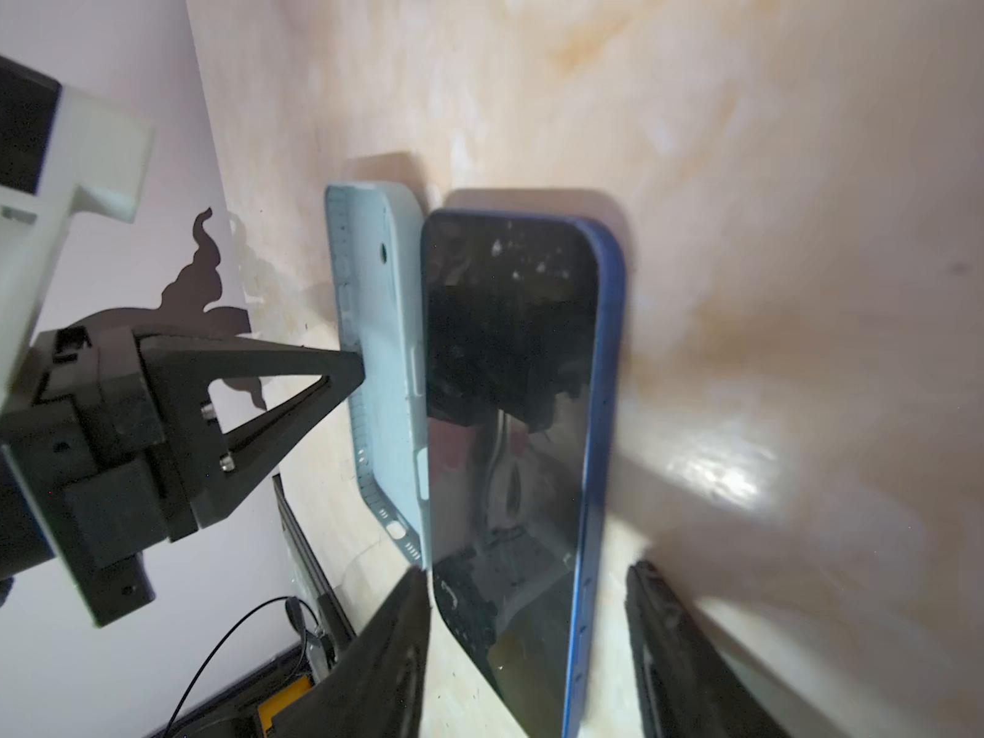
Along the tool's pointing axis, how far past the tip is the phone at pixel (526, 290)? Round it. 0.03 m more.
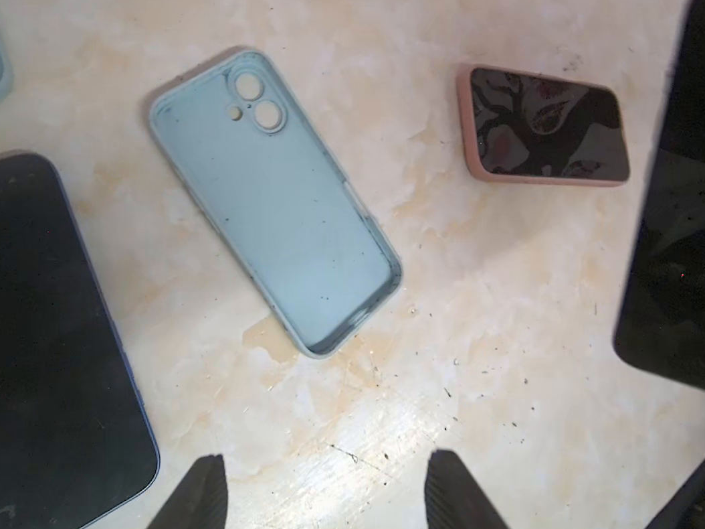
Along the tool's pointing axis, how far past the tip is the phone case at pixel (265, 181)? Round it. 0.17 m more.
